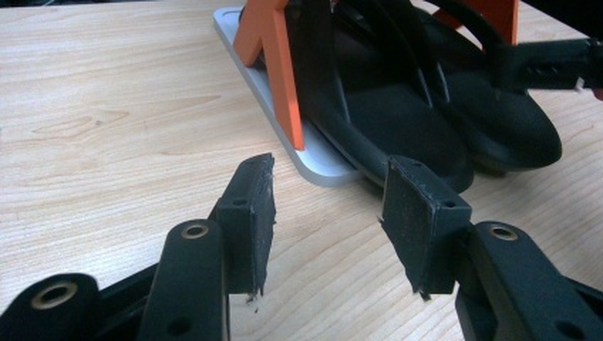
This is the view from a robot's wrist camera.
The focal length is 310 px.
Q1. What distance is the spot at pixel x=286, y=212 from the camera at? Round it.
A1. Around 20cm

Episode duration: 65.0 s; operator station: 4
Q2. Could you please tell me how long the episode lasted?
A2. The episode lasted 65.0 s.

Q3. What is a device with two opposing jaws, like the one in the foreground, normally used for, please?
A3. Gripping and moving objects

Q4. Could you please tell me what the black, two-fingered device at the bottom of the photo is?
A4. A robot gripper

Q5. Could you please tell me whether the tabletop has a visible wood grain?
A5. Yes, the tabletop has a visible wood grain.

